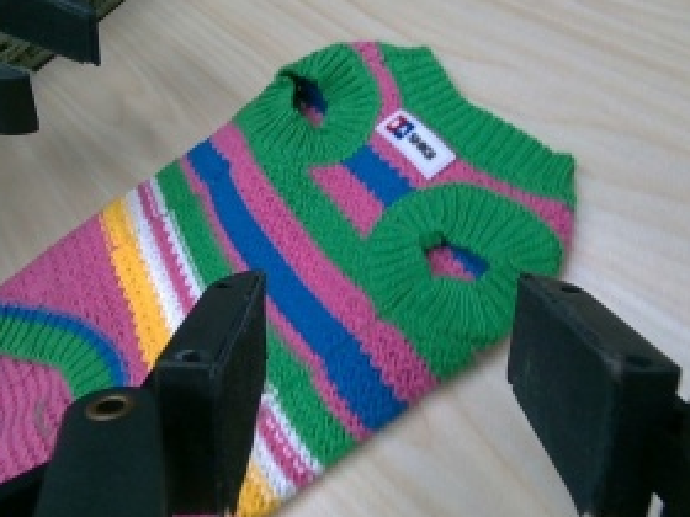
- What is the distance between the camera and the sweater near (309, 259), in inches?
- ~8.0 in
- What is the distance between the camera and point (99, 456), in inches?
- ~2.2 in
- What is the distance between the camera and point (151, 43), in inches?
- ~12.7 in
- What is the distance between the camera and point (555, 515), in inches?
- ~5.8 in
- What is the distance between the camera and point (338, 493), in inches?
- ~6.6 in
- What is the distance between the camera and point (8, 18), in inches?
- ~8.3 in
